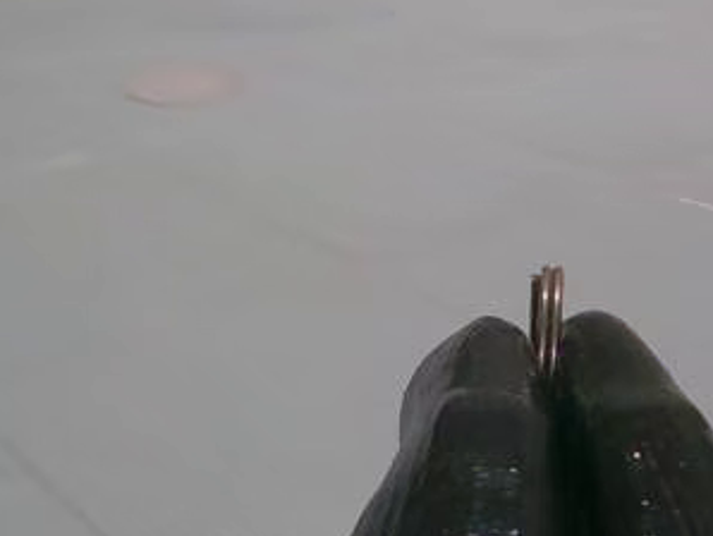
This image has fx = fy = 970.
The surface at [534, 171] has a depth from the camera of 35.0 cm.
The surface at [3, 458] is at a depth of 20.8 cm.
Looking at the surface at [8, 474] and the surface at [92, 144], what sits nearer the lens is the surface at [8, 474].
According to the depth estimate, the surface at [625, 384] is 7.8 cm from the camera.
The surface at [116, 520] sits 19.1 cm from the camera.
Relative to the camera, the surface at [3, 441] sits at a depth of 21.4 cm.
